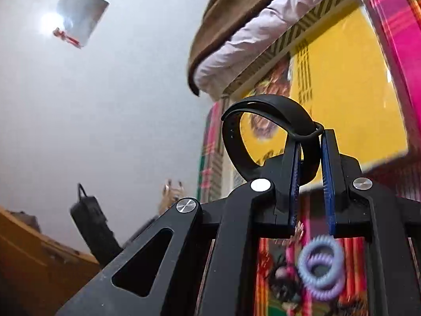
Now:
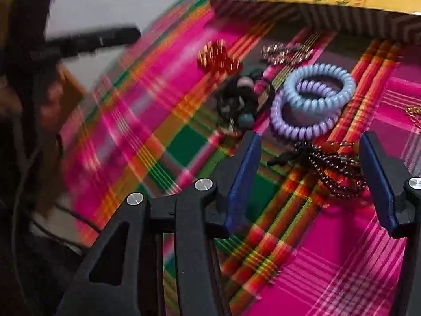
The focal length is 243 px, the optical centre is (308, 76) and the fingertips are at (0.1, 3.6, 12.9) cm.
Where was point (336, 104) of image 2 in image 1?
[337, 273]
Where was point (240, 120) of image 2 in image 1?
[292, 299]
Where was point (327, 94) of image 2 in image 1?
[328, 263]
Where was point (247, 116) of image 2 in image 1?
[295, 295]
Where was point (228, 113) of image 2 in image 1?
[280, 297]
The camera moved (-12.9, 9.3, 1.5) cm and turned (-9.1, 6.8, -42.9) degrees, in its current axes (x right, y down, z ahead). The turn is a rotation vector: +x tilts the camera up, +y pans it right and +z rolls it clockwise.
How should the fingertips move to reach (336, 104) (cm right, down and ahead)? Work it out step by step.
Same point in image 1: (337, 273)
Lens distortion: too large to triangulate
Estimated depth ≈ 16.4 cm
Right of the camera = (x − centre x) × depth / focal length = (336 − 308) × 16.4 / 243 = 1.9 cm
Down from the camera = (y − centre y) × depth / focal length = (104 − 76) × 16.4 / 243 = 1.9 cm
From the fingertips = (right, down, depth) − fingertips = (1.9, 1.9, 16.4) − (0.1, 3.6, 12.9) = (1.8, -1.7, 3.5) cm
Between the fingers? no
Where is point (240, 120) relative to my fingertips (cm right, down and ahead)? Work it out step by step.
Same point in image 1: (292, 299)
Lens distortion: too large to triangulate
Estimated depth ≈ 17.4 cm
Right of the camera ≈ -5.1 cm
Down from the camera ≈ 3.3 cm
From the fingertips = (right, down, depth) − fingertips = (-5.1, 3.3, 17.4) − (0.1, 3.6, 12.9) = (-5.2, -0.3, 4.5) cm
Between the fingers? no
